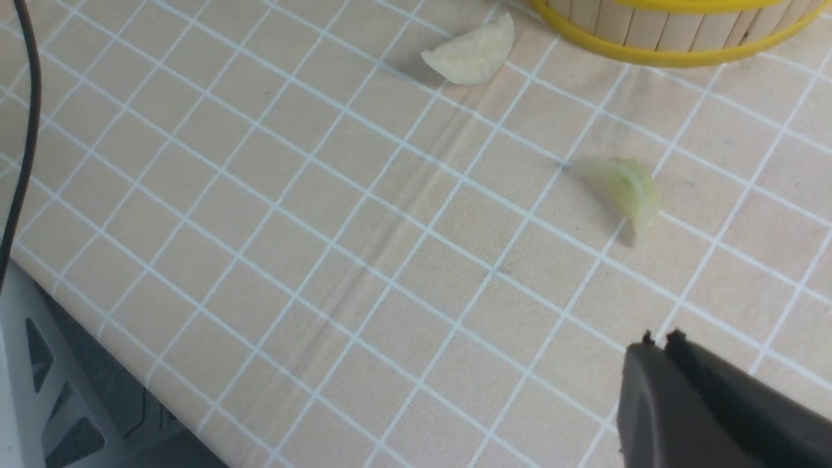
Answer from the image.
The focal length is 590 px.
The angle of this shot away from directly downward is 20 degrees.
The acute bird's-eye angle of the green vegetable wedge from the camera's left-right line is 56 degrees.
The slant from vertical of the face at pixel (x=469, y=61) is 58 degrees.
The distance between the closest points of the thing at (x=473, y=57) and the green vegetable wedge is 0.08 m.
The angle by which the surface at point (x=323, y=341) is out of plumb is 90 degrees.
